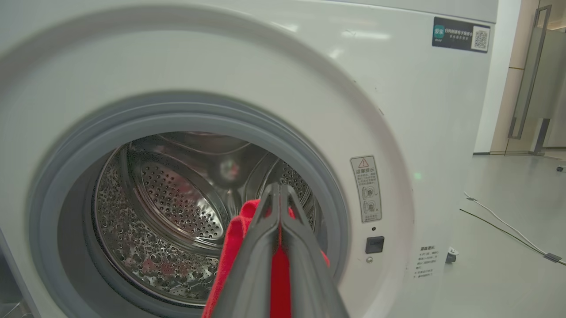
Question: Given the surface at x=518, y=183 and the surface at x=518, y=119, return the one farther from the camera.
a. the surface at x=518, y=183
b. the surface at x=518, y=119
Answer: b

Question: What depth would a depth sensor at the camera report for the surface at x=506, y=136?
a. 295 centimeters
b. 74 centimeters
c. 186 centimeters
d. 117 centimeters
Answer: a

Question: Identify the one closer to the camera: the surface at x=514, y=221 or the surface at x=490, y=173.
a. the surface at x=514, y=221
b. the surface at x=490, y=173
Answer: a

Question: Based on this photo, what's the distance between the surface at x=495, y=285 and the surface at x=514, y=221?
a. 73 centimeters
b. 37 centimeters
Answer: a

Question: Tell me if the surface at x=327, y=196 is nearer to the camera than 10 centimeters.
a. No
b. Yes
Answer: a

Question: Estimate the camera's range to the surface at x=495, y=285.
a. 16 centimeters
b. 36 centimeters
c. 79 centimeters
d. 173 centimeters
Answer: c

